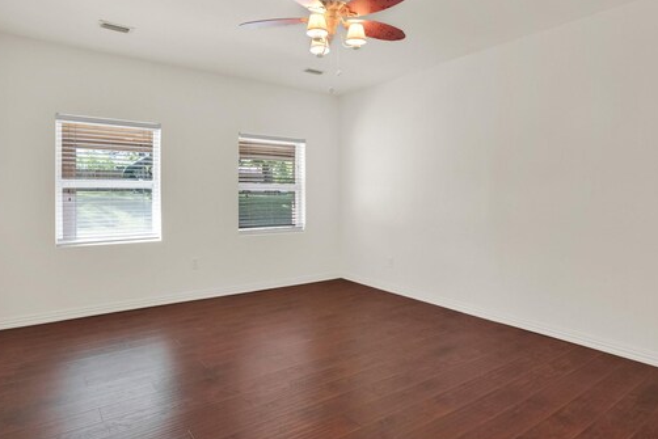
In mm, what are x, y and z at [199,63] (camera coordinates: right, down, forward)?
(-1357, -1660, 4546)

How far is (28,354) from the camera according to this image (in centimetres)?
333

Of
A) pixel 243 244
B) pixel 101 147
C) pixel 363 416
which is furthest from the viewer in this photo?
pixel 243 244

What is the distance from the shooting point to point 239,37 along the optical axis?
374cm

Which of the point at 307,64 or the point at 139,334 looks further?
the point at 307,64

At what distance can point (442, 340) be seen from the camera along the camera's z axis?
3476mm

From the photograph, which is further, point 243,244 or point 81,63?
point 243,244

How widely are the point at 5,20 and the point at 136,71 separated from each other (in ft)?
3.62

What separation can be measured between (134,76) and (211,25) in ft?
4.58

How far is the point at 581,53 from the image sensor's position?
3168mm

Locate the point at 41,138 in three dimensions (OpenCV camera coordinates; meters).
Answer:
(-2.61, -0.75, 4.03)

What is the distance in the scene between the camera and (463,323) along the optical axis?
154 inches

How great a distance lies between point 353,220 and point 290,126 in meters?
1.51

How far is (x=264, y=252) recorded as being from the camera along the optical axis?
5.37m

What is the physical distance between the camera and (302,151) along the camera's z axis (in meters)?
5.70

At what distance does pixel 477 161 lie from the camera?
4.05m

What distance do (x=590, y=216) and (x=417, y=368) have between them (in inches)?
71.3

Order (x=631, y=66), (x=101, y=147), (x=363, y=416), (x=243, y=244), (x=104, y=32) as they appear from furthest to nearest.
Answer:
(x=243, y=244) → (x=101, y=147) → (x=104, y=32) → (x=631, y=66) → (x=363, y=416)

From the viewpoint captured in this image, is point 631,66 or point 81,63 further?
point 81,63

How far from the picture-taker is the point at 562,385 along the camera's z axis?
260 centimetres

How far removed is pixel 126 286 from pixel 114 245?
0.44 metres

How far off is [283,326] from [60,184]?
250 cm

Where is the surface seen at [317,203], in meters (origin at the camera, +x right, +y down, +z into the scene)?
(-0.14, -0.22, 5.81)
